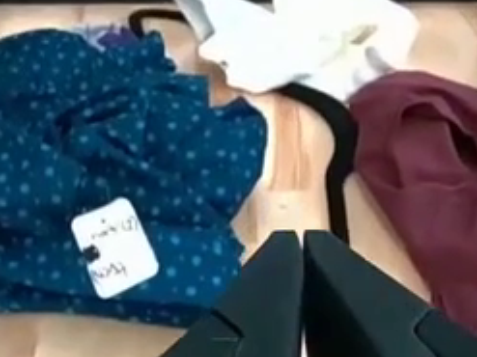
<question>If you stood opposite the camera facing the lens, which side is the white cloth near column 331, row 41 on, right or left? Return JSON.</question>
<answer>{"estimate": "left"}</answer>
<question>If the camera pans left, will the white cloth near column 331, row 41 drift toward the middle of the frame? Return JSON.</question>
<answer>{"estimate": "no"}</answer>
